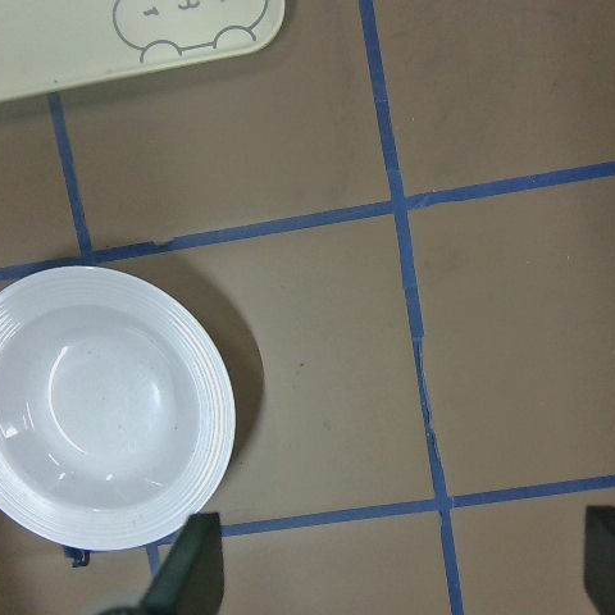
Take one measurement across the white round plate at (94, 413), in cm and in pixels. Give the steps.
Actual size: about 22.3 cm
Edge pixels: (92, 268), (92, 549)
Size in the image = 549 - 268 = 281 px
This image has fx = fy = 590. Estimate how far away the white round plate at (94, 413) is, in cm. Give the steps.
Distance from the camera = focal length * actual size / size in the image = 590 * 22.3 / 281 = 46.8 cm
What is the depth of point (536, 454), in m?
0.467
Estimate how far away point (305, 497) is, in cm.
48.2
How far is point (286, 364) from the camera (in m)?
0.468
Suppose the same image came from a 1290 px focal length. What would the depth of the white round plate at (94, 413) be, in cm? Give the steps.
Distance from the camera = focal length * actual size / size in the image = 1290 * 22.3 / 281 = 102.4 cm
